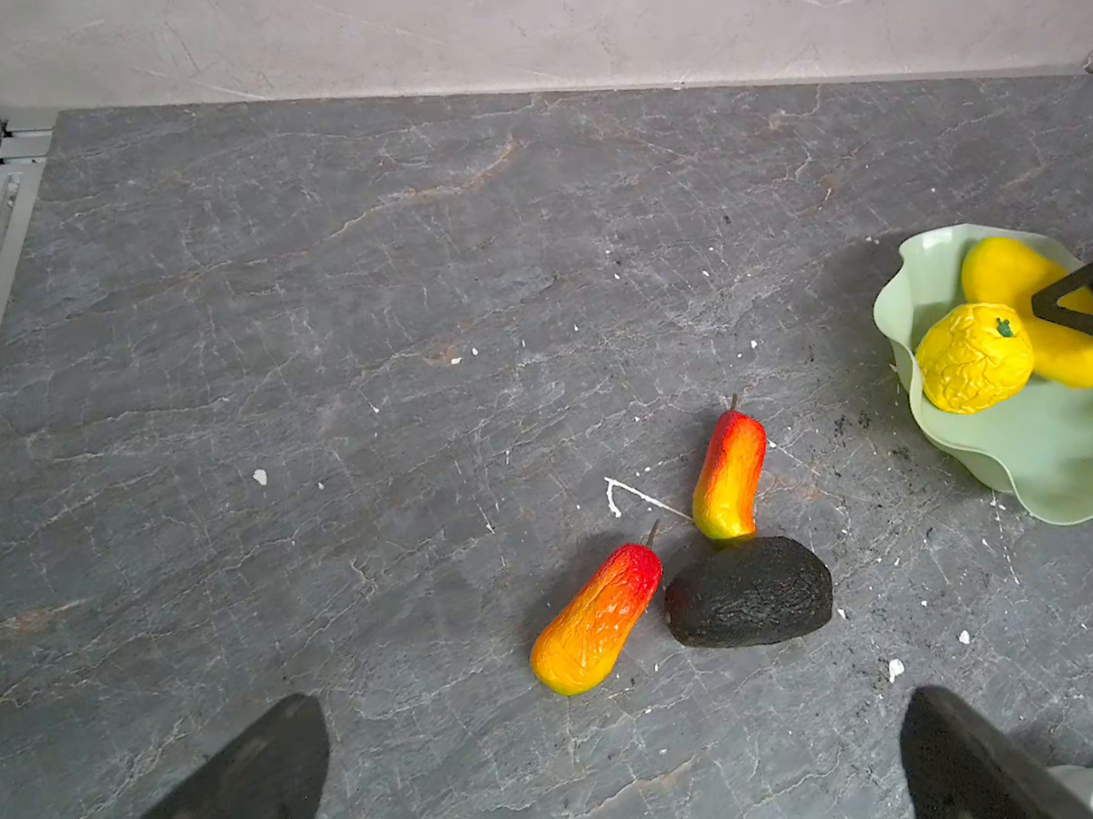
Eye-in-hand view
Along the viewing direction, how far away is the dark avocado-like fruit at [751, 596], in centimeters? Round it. ~30 centimeters.
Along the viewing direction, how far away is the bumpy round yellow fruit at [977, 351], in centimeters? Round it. ~39 centimeters.
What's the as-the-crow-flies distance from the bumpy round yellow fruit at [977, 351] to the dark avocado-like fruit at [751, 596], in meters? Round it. ~0.23 meters.
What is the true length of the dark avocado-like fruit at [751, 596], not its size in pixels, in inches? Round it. ~3 inches.
